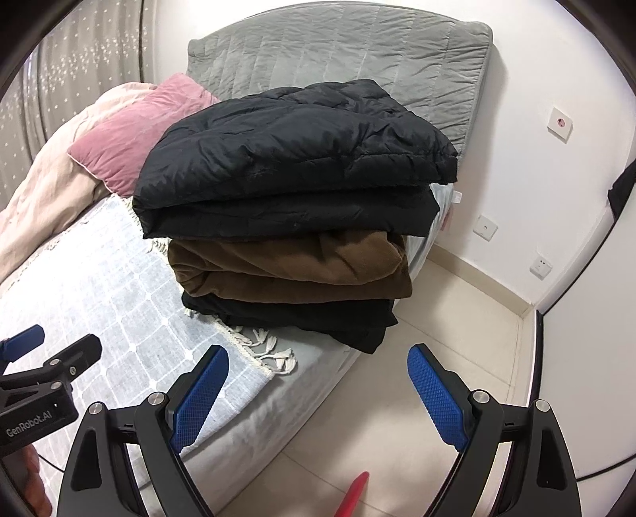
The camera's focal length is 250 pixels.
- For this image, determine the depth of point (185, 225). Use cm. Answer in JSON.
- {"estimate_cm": 19.6}
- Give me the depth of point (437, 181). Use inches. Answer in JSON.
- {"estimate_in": 6.3}
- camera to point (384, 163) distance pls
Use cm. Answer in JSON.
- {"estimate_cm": 15.3}
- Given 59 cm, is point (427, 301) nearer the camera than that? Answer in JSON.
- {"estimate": false}
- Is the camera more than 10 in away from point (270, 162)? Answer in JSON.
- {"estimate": false}
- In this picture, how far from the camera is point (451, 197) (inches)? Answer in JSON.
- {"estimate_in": 26.9}
